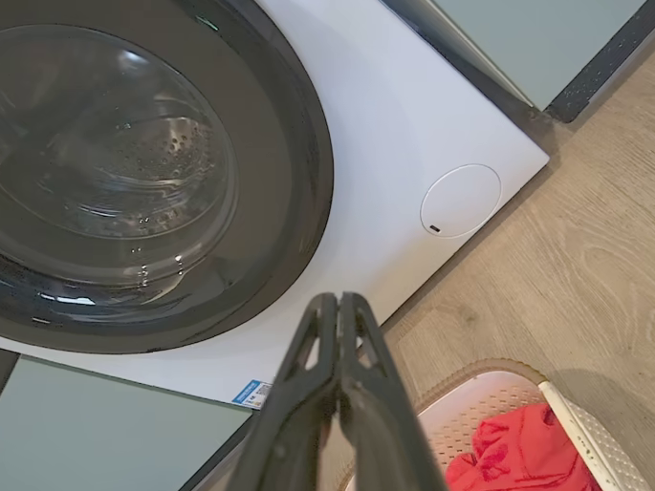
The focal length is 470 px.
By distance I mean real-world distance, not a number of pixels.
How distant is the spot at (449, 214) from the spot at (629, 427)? About 30.9cm, straight-line.
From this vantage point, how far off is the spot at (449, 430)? It's about 49.3cm away.
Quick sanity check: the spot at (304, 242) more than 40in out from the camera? No
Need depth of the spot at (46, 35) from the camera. Somewhere near 41.8cm.
